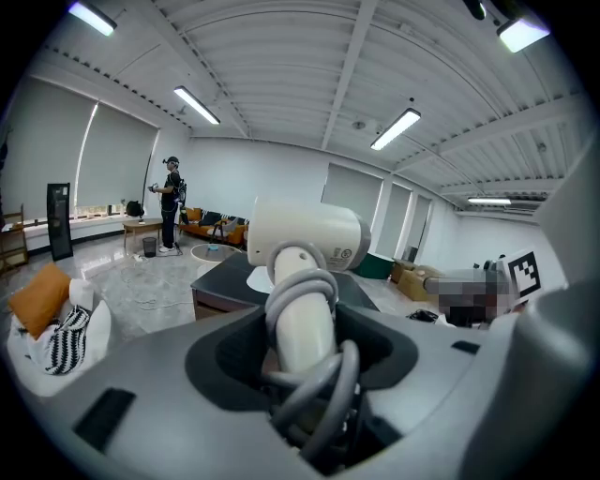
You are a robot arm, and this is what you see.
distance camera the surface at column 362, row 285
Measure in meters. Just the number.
2.436
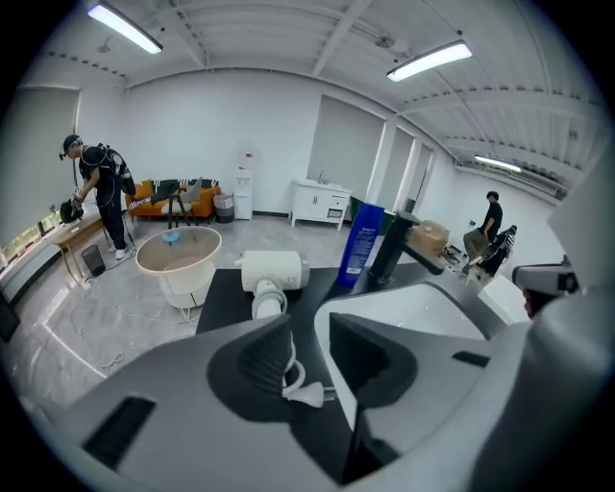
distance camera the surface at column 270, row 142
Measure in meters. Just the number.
2.025
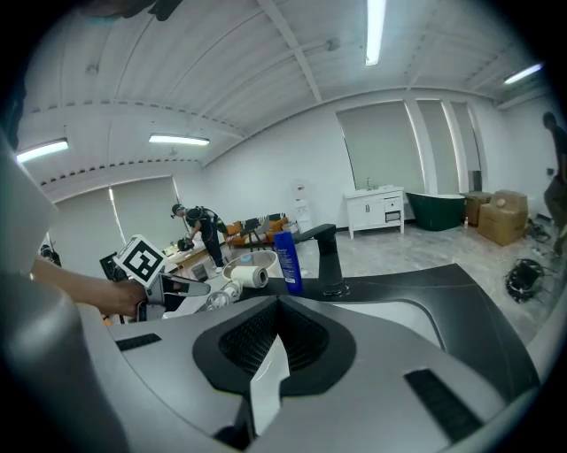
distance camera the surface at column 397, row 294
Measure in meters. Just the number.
0.230
